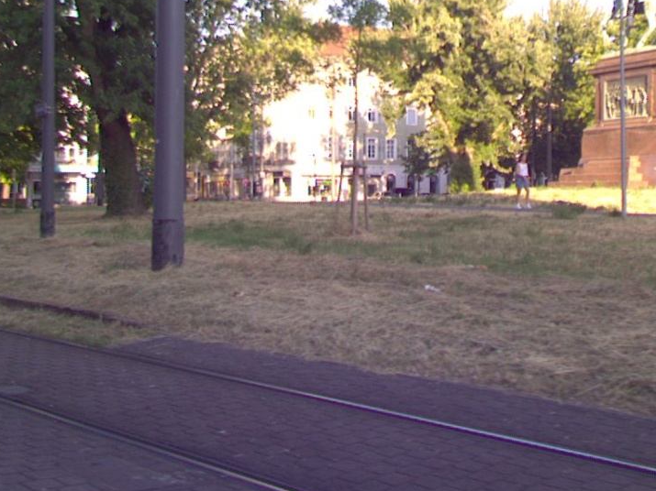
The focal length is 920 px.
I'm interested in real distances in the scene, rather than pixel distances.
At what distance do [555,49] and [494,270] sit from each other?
2595 inches

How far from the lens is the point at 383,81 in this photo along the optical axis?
59.3 feet

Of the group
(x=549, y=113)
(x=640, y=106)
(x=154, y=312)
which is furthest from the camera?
(x=549, y=113)

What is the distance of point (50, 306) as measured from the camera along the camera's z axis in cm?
1144

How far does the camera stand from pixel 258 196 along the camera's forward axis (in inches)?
1754

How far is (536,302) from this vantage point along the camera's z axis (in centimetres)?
880

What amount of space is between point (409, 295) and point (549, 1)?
68.4m

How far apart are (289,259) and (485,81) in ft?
194

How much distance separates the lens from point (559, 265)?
40.5ft

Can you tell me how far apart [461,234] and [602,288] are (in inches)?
351

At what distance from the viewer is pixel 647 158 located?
36.3 meters

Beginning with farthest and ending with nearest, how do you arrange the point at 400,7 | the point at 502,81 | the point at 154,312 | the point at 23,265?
the point at 502,81 → the point at 400,7 → the point at 23,265 → the point at 154,312

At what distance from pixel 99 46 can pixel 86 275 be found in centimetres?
1370

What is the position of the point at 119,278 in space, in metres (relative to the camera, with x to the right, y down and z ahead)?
(-2.67, 0.40, 12.32)

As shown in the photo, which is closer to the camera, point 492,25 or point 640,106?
point 640,106

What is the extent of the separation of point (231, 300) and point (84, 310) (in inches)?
78.6

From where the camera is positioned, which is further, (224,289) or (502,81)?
(502,81)

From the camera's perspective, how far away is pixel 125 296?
1106 cm

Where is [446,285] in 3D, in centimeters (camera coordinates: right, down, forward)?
(135, 44, 1027)

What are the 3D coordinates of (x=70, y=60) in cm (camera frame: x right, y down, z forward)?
(-685, -489, 2510)

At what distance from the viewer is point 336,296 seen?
9.59 meters

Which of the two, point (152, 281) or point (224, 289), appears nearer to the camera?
point (224, 289)

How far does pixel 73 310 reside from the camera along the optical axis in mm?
11008
